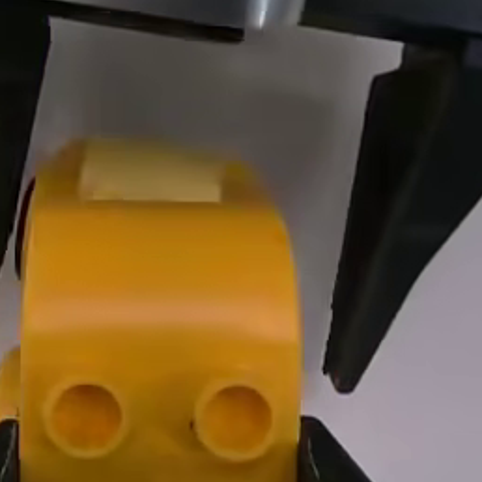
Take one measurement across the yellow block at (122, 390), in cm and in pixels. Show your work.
Physical size ≈ 3.2 cm
Edge pixels: (21, 390), (299, 390)
Size in the image = 299 − 21 = 278 px
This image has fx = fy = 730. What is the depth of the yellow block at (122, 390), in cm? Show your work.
Depth = focal length × physical size / size in the image = 730 × 3.2 / 278 = 8.4 cm
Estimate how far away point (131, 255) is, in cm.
8.9
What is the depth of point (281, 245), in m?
0.09
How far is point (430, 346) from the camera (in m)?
0.19
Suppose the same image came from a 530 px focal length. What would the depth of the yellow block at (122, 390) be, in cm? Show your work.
Depth = focal length × physical size / size in the image = 530 × 3.2 / 278 = 6.1 cm
